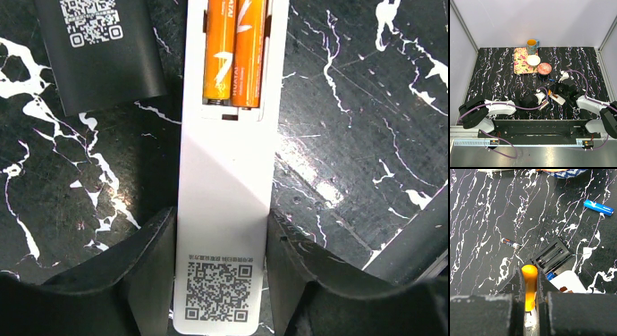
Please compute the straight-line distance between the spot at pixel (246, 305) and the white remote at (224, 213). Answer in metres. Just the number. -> 0.039
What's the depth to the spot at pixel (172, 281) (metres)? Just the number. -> 0.129
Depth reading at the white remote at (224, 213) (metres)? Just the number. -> 0.132
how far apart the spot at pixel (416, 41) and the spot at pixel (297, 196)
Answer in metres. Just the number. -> 0.085
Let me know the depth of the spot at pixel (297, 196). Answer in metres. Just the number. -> 0.157
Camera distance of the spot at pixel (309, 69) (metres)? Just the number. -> 0.148
